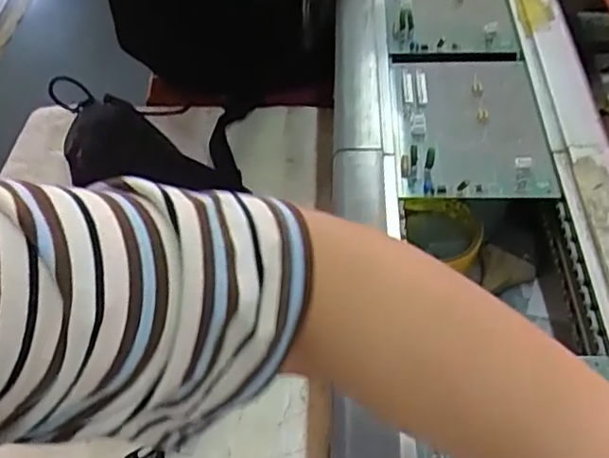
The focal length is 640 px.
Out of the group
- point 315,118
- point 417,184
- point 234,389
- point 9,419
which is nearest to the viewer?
point 9,419

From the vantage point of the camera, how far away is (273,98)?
2.889 ft

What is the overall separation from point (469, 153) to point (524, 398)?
302 millimetres

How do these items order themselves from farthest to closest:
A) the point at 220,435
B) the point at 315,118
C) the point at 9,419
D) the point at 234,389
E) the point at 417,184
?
1. the point at 315,118
2. the point at 220,435
3. the point at 417,184
4. the point at 234,389
5. the point at 9,419

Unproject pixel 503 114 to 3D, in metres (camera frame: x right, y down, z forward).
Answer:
(0.171, -0.098, 0.549)

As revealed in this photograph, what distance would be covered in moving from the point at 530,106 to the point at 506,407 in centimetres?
35.4

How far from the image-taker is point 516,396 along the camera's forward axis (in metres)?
0.261

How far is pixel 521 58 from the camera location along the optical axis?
60.2cm

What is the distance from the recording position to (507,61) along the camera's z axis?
596mm

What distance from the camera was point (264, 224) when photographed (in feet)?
0.893

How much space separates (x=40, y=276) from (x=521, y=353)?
187mm

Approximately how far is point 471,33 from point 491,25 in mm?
22

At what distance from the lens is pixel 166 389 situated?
0.847 feet

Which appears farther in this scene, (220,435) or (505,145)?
(220,435)

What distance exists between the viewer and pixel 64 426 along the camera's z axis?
0.266 metres

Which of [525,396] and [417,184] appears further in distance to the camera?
[417,184]

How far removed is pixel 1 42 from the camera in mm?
1705

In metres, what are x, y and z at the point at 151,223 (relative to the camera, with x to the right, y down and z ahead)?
(-0.060, -0.002, 0.249)

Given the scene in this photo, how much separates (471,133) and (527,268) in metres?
0.122

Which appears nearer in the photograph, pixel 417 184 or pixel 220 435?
pixel 417 184

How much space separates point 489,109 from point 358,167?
5.60 inches

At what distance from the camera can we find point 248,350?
0.263 m

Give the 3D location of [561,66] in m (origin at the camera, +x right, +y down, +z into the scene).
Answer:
(0.227, -0.144, 0.566)
